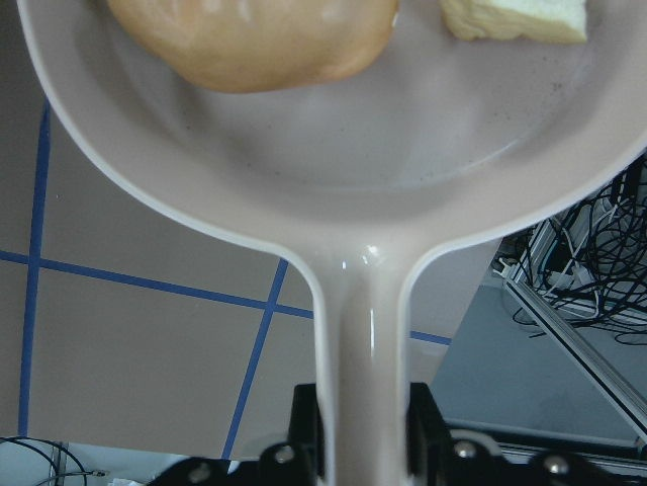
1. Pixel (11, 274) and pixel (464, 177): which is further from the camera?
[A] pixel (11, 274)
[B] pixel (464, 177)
A
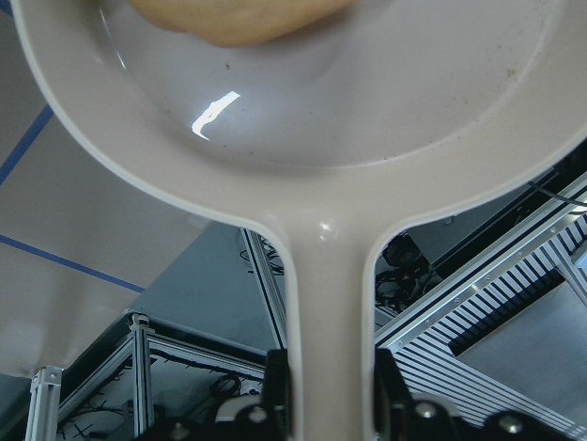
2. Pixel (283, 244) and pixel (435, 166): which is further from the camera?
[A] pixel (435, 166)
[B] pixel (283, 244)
A
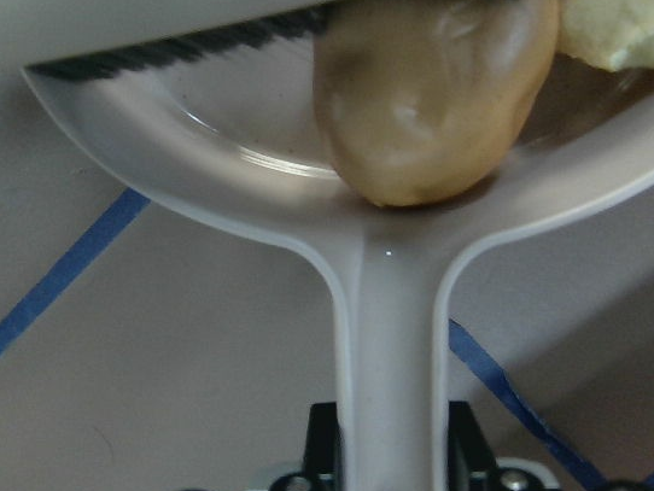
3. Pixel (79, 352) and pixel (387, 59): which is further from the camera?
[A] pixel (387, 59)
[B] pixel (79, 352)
B
